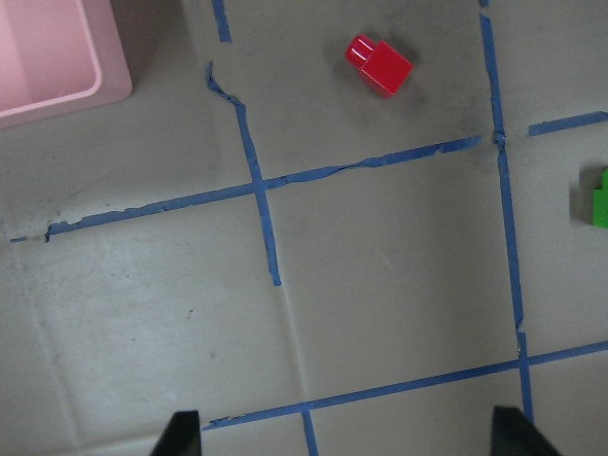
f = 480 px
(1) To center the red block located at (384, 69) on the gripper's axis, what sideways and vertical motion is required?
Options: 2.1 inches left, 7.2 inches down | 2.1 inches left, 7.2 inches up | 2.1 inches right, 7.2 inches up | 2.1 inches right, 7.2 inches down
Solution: 2.1 inches right, 7.2 inches up
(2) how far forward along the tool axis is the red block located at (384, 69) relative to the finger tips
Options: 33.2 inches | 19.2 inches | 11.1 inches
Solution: 11.1 inches
